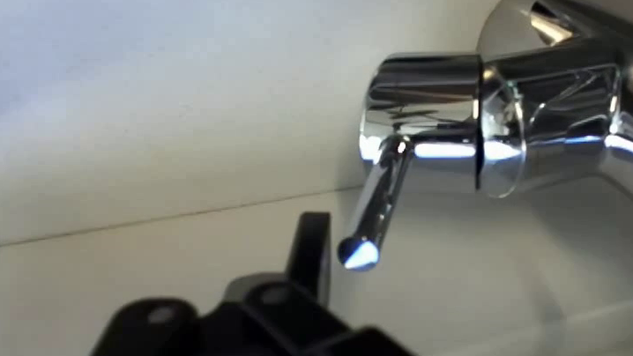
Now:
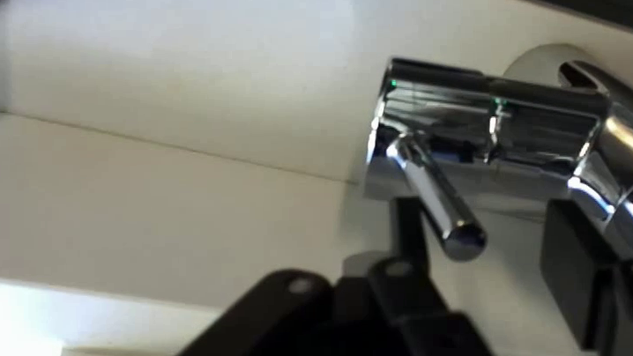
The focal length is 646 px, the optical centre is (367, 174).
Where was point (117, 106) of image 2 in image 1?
[107, 198]
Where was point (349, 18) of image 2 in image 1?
[317, 30]
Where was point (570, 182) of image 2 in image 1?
[608, 141]
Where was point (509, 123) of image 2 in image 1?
[525, 103]
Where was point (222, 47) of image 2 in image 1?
[197, 103]
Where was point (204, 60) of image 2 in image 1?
[182, 122]
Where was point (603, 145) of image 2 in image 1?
out of view
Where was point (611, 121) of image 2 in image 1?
out of view
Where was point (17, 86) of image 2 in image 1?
out of view
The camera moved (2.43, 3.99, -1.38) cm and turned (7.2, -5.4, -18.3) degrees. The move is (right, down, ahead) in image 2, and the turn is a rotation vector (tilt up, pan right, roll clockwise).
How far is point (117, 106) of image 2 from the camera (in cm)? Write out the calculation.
Same point in image 1: (107, 198)
Lens distortion: small
Without the rotation = (107, 198) rotated by (-7.2, 5.4, 18.3) degrees = (166, 205)
Disparity in y = 205 - 106 = 99 px
Pixels from centre = 205 - 174 = 31 px
Depth = (focal length * move down - pixels from centre * move ahead) / disparity = (646 * 3.99 - 31 * (-1.38)) / 99 = (2577.54 - (-42.78)) / 99 = 2620.32 / 99 = 26.5 cm
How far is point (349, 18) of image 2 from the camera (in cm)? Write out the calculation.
Same point in image 1: (317, 30)
Lens distortion: small
Without the rotation = (317, 30) rotated by (-7.2, 5.4, 18.3) degrees = (411, 113)
Disparity in y = 113 - 18 = 95 px
Pixels from centre = 113 - 174 = -61 px
Depth = (focal length * move down - pixels from centre * move ahead) / disparity = (646 * 3.99 - (-61) * (-1.38)) / 95 = (2577.54 - 84.18) / 95 = 2493.36 / 95 = 26.2 cm
